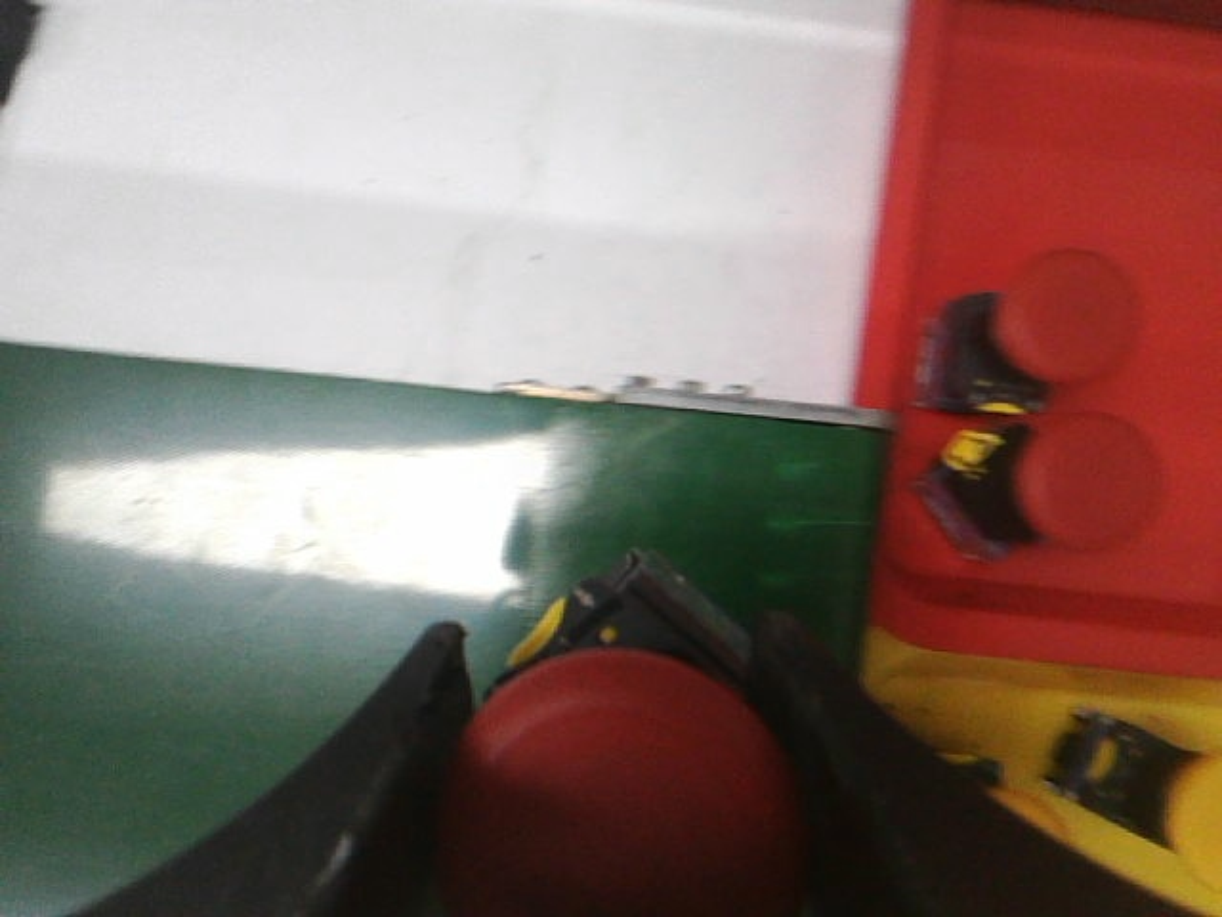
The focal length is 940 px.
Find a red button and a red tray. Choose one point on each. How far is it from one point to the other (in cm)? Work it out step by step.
Red button: at (621, 784), depth ≈ 8.5 cm
Red tray: at (1032, 115), depth ≈ 33.9 cm
Offset in the image plane ≈ 21.0 cm
Depth offset = 33.9 - 8.5 = 25.4 cm
Distance = √(offset in the image plane² + depth offset²) = √(21.0² + 25.4²) = 33.0 cm
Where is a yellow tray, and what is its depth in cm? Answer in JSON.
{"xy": [955, 717], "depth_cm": 31.1}
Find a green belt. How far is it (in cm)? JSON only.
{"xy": [231, 612], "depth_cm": 24.3}
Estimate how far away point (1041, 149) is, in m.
0.338
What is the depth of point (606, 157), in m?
0.339
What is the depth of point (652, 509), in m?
0.249
